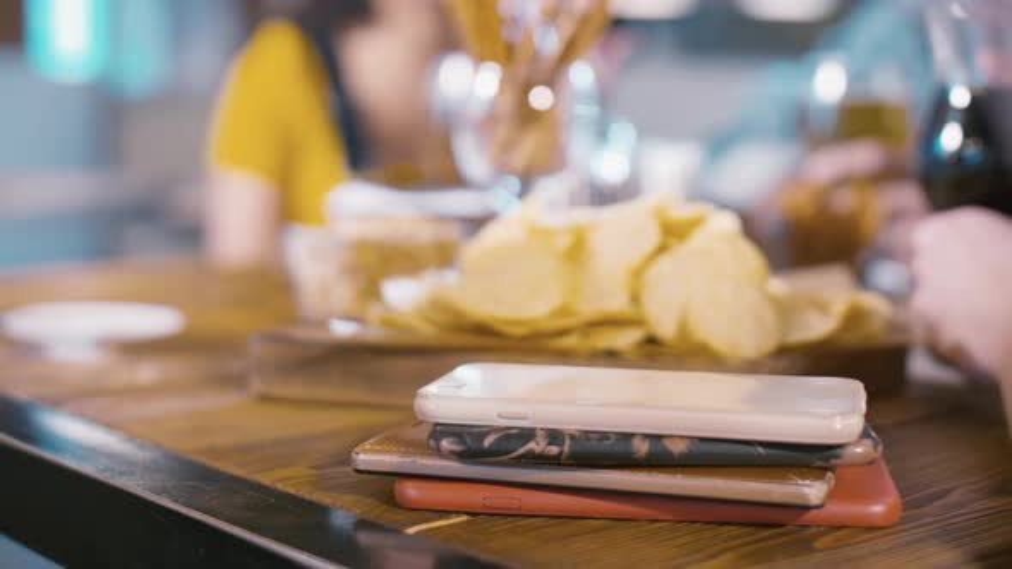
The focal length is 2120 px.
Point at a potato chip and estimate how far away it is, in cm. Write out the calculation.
Location: (513, 280)
Opposite edges: (455, 288), (572, 273)
Size in pixels = sqrt((572 - 455)**2 + (288 - 273)**2) = 118 px
Real size ~ 5.0 cm
Distance = focal length * real size / size in pixels = 2120 * 5.0 / 118 = 89.8 cm
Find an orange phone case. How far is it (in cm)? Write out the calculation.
Location: (539, 501)
Opposite edges: (395, 497), (899, 504)
Size in pixels = sqrt((899 - 395)**2 + (504 - 497)**2) = 504 px
Real size ~ 17.3 cm
Distance = focal length * real size / size in pixels = 2120 * 17.3 / 504 = 72.8 cm
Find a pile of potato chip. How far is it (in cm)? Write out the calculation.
Location: (633, 285)
Opposite edges: (381, 311), (885, 305)
Size in pixels = sqrt((885 - 381)**2 + (311 - 305)**2) = 504 px
Real size ~ 21.4 cm
Distance = focal length * real size / size in pixels = 2120 * 21.4 / 504 = 90.0 cm
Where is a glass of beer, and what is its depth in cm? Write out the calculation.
Location: (837, 125)
Opposite edges: (822, 263), (867, 65)
Size in pixels = sqrt((867 - 822)**2 + (263 - 65)**2) = 203 px
Real size ~ 12.8 cm
Distance = focal length * real size / size in pixels = 2120 * 12.8 / 203 = 133.7 cm
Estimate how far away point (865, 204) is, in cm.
128.2
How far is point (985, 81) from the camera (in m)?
0.977
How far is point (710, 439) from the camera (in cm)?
70.9
